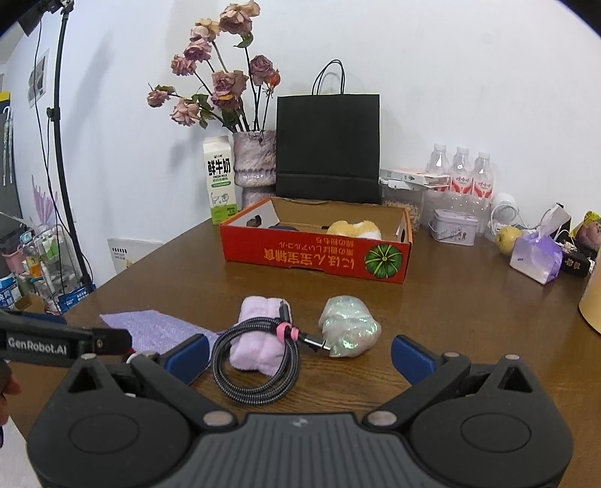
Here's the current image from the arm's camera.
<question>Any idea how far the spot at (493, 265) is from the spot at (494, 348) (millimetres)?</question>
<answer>About 272 millimetres, straight-line.</answer>
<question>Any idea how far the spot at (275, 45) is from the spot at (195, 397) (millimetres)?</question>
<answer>About 855 millimetres, straight-line.</answer>
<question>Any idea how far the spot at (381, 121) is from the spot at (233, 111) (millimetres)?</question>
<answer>About 375 millimetres, straight-line.</answer>
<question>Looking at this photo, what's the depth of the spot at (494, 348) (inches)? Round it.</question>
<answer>11 inches from the camera.</answer>
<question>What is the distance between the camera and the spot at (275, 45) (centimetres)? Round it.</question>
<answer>It's 60 centimetres away.</answer>
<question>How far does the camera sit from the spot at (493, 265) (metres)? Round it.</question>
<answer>I'd estimate 0.48 metres.</answer>
